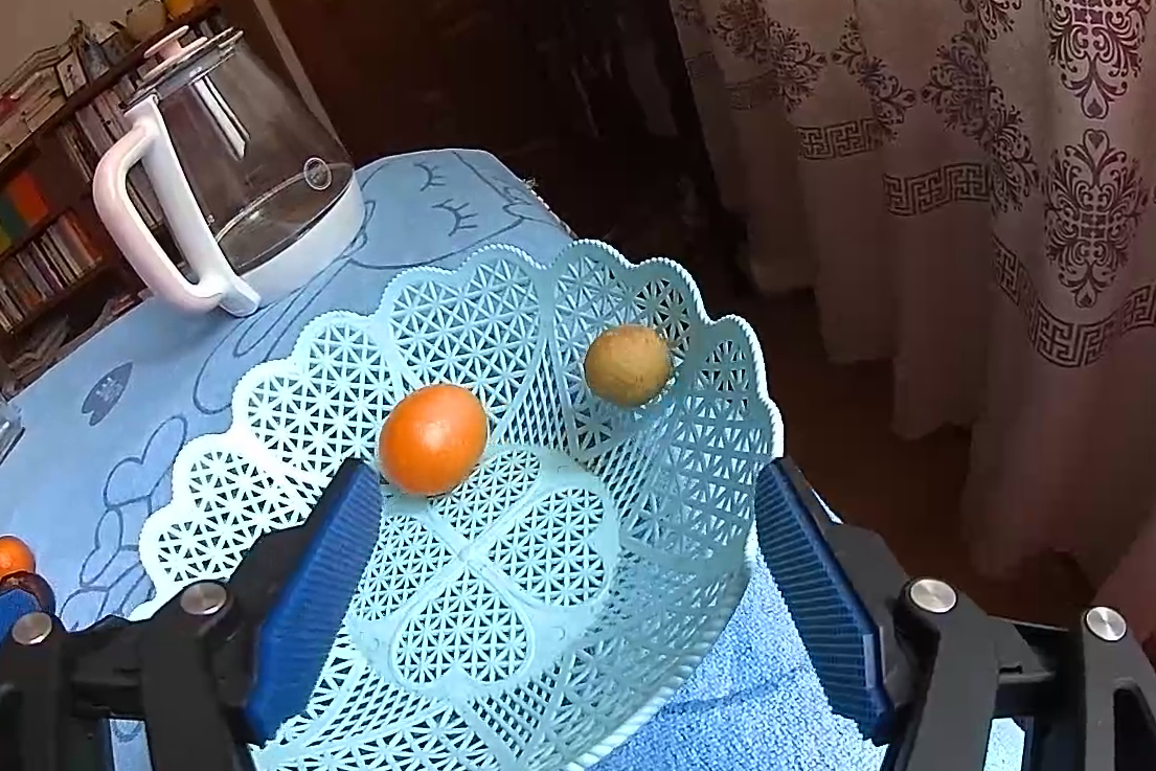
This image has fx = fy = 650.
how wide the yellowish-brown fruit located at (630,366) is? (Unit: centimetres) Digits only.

2.8

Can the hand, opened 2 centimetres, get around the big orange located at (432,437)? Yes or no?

No

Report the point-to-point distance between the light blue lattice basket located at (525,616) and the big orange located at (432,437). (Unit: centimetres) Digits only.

7.3

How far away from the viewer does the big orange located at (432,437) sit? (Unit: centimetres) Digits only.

22.4

